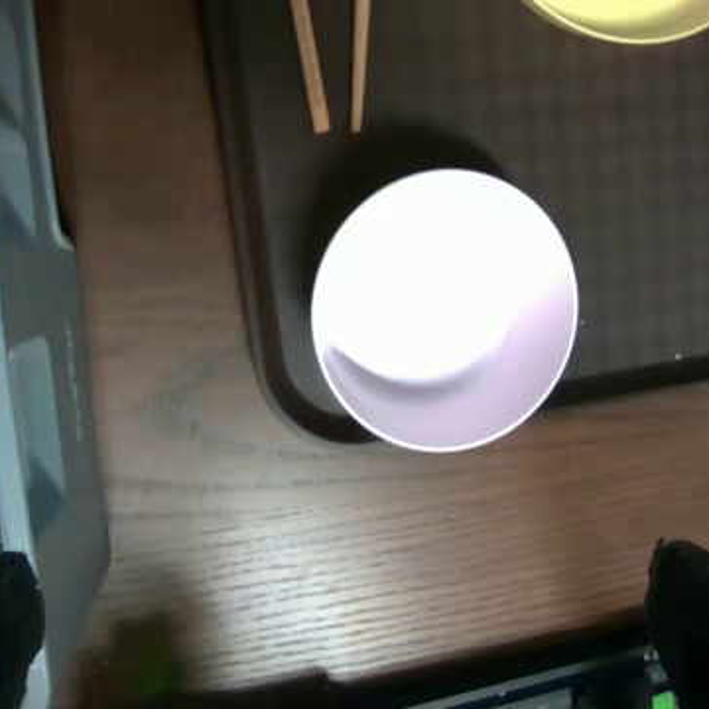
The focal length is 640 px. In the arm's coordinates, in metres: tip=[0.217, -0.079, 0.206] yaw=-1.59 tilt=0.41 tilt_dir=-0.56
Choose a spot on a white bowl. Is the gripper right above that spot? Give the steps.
White bowl: at (444, 312)
Where the gripper would land: (231, 376)
Offset right in the image ≈ 0.102 m
Offset up in the image ≈ 0.031 m
Image right, in the arm's axes = (cos(yaw), sin(yaw)) = (cos(-1.59), sin(-1.59)) = (-0.019, -1.000)
Image up, in the arm's axes = (-sin(yaw), cos(yaw)) = (1.000, -0.019)
Move = offset right × image right + offset up × image up = 0.102 × (-0.019, -1.000) + 0.031 × (1.000, -0.019) = (0.029, -0.103) m
Target = tip + move = (0.217, -0.079) + (0.029, -0.103) = (0.246, -0.182) m
Distance to move = √(0.029² + (-0.103)²) = 0.107 m
Lined up (within 0.02 m)? 0.107 ≥ 0.02, so no
